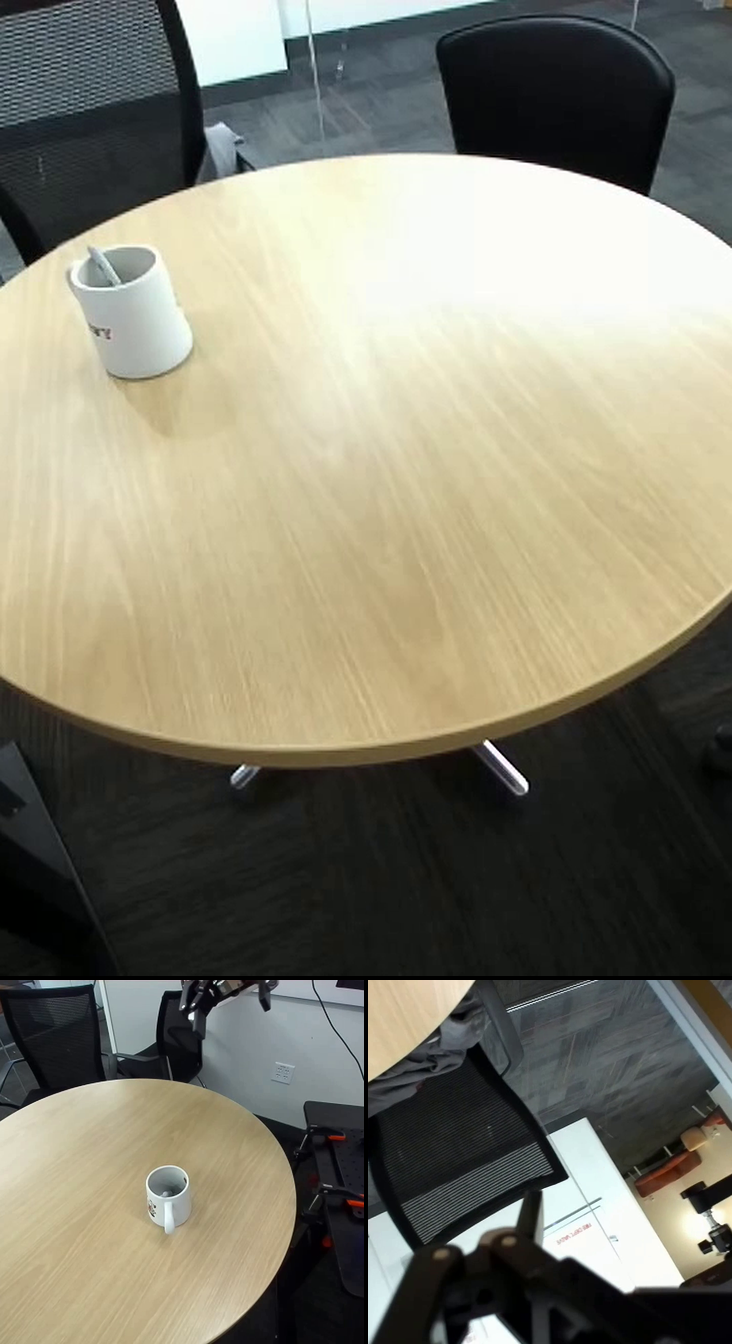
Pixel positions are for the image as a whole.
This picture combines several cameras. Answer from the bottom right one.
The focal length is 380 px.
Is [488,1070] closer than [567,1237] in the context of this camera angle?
Yes

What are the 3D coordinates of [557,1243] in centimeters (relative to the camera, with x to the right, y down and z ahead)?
(7.1, 75.9, 352.5)

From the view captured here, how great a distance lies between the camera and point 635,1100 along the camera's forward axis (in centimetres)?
415.9

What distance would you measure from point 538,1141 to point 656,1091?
11.543 feet

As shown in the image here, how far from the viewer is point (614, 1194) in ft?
11.993

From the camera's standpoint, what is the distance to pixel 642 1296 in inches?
3.60

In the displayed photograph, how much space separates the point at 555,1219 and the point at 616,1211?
0.590 metres

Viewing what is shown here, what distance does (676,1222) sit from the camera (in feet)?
17.848

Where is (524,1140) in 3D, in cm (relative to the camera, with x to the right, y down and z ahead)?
(-6.9, -5.8, 101.9)

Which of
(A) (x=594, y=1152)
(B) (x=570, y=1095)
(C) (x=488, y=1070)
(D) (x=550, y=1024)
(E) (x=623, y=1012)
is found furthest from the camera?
(A) (x=594, y=1152)

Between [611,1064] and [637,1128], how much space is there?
7.463 ft

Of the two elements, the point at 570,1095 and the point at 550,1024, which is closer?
the point at 550,1024

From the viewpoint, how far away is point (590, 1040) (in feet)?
8.429

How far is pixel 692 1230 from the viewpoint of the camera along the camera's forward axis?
539.7cm

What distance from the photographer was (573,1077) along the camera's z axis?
2976 millimetres

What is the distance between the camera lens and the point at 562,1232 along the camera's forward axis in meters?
3.553

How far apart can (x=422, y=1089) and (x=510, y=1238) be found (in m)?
1.066

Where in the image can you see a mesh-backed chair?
(462, 1130)
